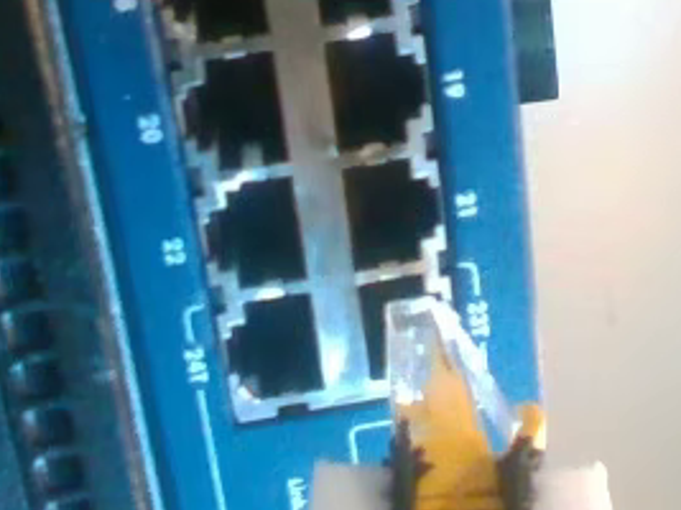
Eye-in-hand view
Estimate how far from the lens point <126, 118> is. Give it in millimetres. Tell me briefly.
The camera is 156 mm from point <126, 118>.
Distance from point <144, 187> to point <128, 269>? Give it in millimetres. Tell me briefly.
Just about 9 mm.
How far off is point <508, 212> from whoever took this picture? Give it in millimetres. Tell me briefly.
Point <508, 212> sits about 165 mm away.
Find the real distance, not the image one, between point <498, 26> and point <508, 212>. Give it in millimetres. Tell me briefly.
My estimate is 21 mm.
If you stretched a string from point <126, 118> straight to point <603, 141>, how long would it be? Give it in millimetres. Tell me briefly.
Around 3341 mm, point to point.
